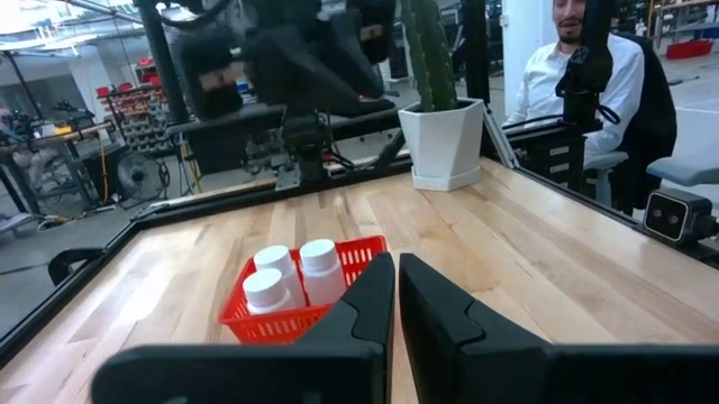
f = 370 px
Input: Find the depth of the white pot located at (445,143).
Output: 58.3 cm
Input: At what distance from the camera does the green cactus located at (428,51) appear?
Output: 58.6 cm
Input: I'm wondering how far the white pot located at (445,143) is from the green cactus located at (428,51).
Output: 15.2 cm
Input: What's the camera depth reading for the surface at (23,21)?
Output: 332.2 cm
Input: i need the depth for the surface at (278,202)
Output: 69.7 cm
